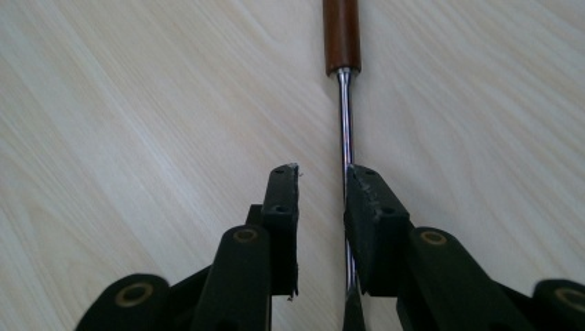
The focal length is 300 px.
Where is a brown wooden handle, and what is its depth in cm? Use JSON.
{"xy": [342, 57], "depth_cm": 14.1}
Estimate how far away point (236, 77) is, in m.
0.161
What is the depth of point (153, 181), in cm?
15.9
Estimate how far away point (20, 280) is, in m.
0.159
